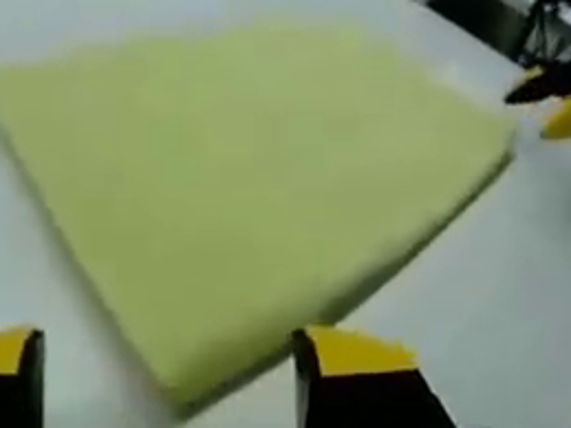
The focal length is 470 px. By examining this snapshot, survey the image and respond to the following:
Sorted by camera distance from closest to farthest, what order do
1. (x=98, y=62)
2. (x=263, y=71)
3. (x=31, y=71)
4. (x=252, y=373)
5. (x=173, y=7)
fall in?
(x=252, y=373) → (x=31, y=71) → (x=98, y=62) → (x=263, y=71) → (x=173, y=7)

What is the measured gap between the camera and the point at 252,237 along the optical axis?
21.5cm

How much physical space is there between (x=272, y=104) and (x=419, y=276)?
147 millimetres

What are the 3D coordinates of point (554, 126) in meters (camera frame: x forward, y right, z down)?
(0.350, 0.236, -0.060)

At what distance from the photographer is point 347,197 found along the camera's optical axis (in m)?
0.259

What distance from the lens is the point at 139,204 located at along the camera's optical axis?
203mm

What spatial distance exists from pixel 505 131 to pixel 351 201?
0.243 meters

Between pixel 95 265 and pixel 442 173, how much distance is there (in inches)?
9.25

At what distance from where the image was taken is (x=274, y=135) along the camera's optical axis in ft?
0.911

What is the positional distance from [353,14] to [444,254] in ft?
1.226

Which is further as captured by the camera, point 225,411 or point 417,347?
point 417,347

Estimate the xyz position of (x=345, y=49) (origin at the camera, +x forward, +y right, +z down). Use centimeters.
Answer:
(41.7, 6.0, -14.9)

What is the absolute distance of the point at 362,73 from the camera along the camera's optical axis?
388 mm

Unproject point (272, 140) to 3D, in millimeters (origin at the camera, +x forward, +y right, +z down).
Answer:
(274, -8, -43)

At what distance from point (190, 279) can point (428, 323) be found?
11.4 cm

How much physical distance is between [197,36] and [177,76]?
7.1 centimetres

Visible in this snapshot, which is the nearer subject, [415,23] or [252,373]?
[252,373]

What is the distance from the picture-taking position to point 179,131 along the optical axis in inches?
9.80

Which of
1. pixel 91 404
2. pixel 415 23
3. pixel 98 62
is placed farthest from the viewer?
pixel 415 23

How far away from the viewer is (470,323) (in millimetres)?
222

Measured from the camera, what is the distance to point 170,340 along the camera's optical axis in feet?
0.534

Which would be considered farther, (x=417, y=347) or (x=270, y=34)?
(x=270, y=34)

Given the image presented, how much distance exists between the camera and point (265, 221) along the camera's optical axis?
0.737 ft
